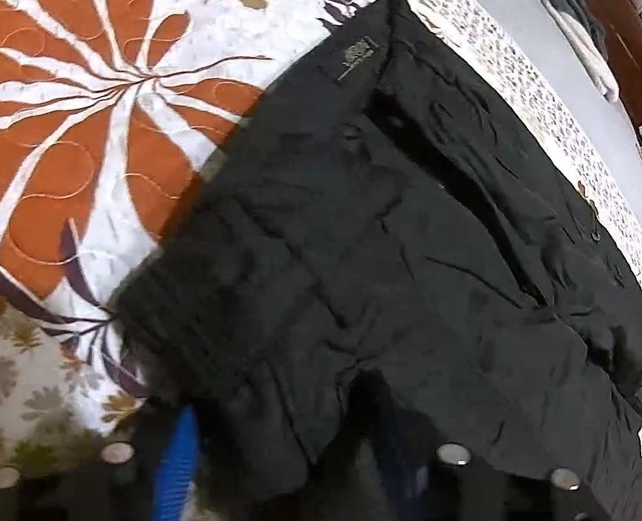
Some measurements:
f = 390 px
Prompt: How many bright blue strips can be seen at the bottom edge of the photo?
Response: There is one bright blue strip.

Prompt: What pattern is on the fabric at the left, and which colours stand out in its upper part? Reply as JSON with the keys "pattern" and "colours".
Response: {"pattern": "floral", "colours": ["orange", "white"]}

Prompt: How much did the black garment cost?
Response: Can't tell from the photo.

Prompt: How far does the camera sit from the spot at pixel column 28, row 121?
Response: As far as I can tell, the spot at pixel column 28, row 121 is 9.8 centimeters from the camera.

